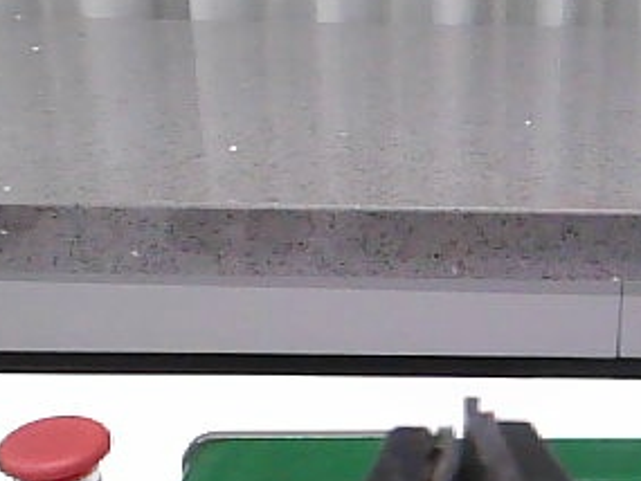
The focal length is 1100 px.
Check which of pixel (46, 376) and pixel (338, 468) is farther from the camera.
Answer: Pixel (46, 376) is the farther one.
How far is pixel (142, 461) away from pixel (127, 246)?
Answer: approx 12.0 cm
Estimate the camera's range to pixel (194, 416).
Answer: Approximately 56.7 cm.
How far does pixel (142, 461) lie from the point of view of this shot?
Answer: Looks like 52.9 cm.
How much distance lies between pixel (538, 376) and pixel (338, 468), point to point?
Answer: That's roughly 24.1 cm.
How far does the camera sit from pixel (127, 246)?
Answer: 59.3 cm or so.
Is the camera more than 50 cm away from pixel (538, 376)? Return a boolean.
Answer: true
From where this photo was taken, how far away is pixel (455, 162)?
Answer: That's 63.8 cm.
